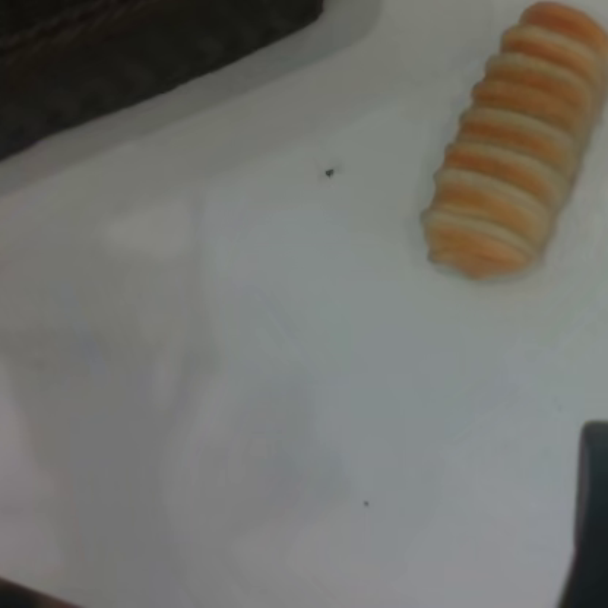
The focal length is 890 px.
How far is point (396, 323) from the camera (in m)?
0.452
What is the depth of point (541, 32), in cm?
44.2
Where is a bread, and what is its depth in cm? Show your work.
Location: (518, 141)
Opposite edges: (464, 275), (578, 10)
Size in the image = sqrt((578 - 464)**2 + (275 - 10)**2) = 288 px
Actual size ~ 14.4 cm
Depth = focal length * actual size / size in the image = 890 * 14.4 / 288 = 44.5 cm
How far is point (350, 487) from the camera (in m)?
0.431
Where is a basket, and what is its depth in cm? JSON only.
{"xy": [139, 24], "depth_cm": 42.9}
